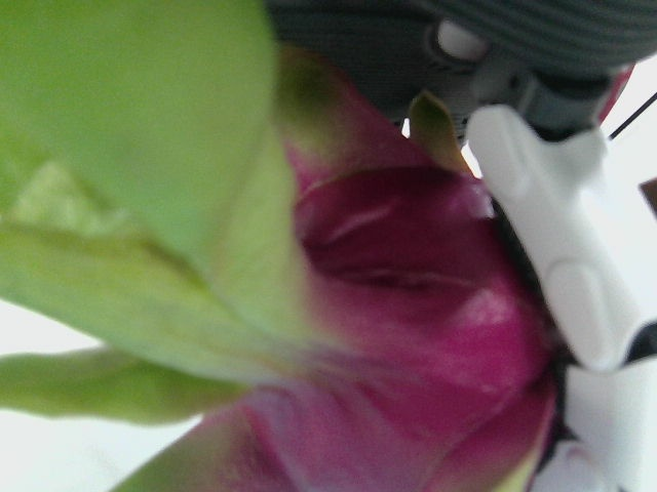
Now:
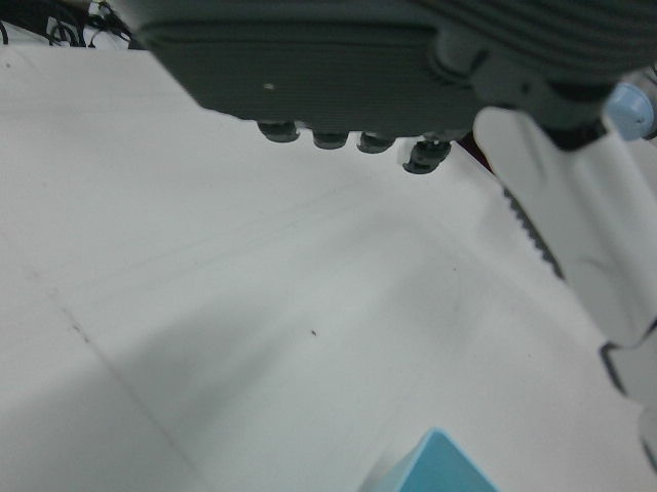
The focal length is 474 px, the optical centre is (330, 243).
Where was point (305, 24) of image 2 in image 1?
moved
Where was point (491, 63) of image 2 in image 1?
on the gripper
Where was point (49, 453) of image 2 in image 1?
out of view
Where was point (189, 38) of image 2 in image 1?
moved
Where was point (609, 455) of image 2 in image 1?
out of view
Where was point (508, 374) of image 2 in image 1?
hidden
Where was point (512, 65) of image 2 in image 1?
on the gripper
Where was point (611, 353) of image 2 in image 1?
on the gripper
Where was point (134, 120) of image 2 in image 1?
out of view
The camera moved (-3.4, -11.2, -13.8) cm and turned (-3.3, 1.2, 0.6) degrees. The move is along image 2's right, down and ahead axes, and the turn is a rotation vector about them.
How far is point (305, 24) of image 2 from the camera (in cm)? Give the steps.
Same point in image 1: it moved, so can't triangulate
Estimated depth ≈ 9.8 cm
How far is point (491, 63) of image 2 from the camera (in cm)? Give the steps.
Same point in image 1: it moves with the camera, so can't triangulate
Estimated depth ≈ 7.9 cm
